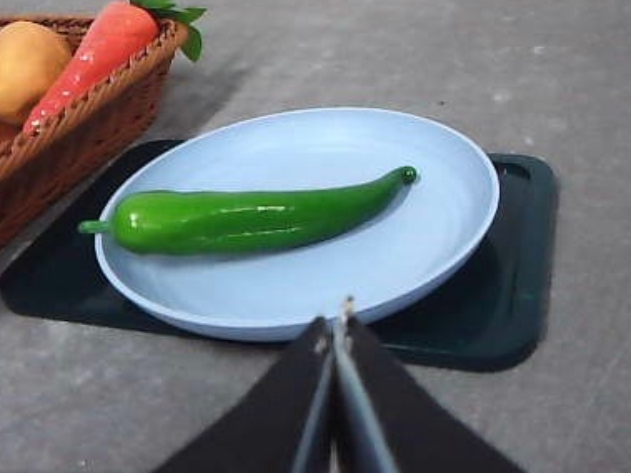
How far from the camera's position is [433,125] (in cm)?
41.4

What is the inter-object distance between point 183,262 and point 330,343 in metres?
0.27

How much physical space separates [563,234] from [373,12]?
1.184ft

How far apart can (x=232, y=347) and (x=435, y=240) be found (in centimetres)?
11.0

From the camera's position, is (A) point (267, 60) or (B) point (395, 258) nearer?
(B) point (395, 258)

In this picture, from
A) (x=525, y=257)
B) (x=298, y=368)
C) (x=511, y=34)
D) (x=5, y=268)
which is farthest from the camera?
(x=511, y=34)

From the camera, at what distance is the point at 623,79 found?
49.0 centimetres

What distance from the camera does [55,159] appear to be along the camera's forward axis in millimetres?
419

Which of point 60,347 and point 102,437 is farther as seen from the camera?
point 60,347

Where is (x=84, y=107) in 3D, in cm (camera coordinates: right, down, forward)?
(-12.9, -7.2, 41.8)

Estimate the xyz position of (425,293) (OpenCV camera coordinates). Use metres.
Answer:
(0.045, 0.024, 0.309)

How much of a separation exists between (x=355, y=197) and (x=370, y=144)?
7.2 cm

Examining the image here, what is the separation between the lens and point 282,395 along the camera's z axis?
0.10 m

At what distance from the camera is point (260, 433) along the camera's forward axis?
0.294ft

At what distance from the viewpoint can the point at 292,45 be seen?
24.43 inches

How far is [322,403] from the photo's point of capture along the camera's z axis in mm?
106

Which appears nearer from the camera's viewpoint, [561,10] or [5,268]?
[5,268]

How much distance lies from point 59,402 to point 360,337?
0.24 meters

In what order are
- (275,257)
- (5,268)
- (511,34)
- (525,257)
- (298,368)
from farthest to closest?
(511,34), (5,268), (275,257), (525,257), (298,368)

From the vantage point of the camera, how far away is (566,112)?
46.5 centimetres

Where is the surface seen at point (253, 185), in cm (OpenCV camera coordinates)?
(-3.5, -2.9, 42.8)

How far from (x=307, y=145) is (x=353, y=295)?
0.458 ft

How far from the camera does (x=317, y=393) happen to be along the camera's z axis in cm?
10.1
